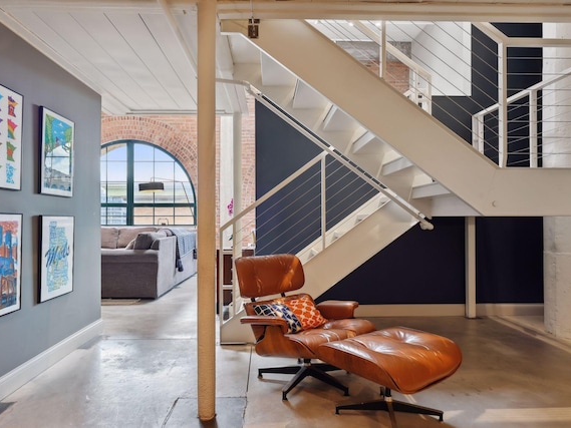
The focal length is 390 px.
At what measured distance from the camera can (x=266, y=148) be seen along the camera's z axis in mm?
4926

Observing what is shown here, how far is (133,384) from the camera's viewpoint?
8.67ft

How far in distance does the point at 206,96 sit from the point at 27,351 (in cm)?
215

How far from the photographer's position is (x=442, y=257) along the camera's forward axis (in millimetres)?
4684

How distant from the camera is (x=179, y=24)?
99.8 inches

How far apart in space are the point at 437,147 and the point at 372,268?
2340 millimetres

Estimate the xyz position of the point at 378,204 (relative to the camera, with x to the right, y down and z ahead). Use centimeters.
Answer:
(105, -10, 443)

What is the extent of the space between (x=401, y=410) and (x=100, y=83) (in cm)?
353

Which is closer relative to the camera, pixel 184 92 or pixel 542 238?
pixel 184 92

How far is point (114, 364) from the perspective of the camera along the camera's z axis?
3.01 meters

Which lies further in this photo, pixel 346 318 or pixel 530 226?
pixel 530 226

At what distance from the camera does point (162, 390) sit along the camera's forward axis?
2.55m

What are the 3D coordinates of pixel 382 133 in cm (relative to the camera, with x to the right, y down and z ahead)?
(63, -52, 255)

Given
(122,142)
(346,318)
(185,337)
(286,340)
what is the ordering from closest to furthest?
(286,340)
(346,318)
(185,337)
(122,142)

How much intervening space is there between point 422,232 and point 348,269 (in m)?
1.51

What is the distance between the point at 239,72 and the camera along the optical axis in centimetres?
330

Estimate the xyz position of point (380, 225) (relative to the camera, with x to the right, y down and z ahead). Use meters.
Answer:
(0.90, 0.10, 3.75)

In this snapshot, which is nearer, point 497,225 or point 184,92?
point 184,92

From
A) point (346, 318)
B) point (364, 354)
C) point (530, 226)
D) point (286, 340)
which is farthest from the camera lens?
point (530, 226)

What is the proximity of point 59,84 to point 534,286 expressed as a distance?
210 inches

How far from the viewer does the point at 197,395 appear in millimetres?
2433

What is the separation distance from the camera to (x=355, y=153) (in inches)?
141

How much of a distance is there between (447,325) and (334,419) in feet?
8.03
